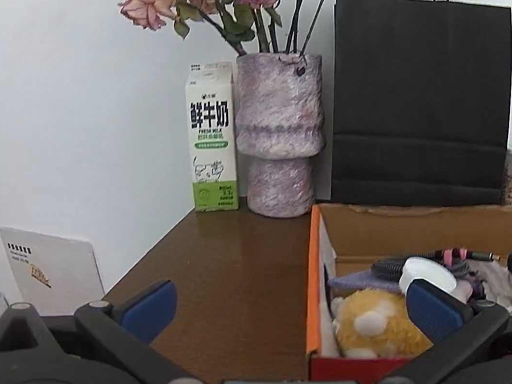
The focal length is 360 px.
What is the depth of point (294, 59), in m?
0.453
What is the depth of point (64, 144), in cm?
70.1
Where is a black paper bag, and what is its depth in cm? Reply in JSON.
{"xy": [422, 102], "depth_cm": 45.7}
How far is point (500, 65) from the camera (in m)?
0.408
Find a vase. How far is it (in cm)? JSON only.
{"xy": [279, 135], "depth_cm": 48.9}
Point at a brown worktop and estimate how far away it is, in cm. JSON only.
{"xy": [228, 280], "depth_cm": 38.0}
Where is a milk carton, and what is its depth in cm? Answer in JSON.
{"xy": [212, 138], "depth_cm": 53.5}
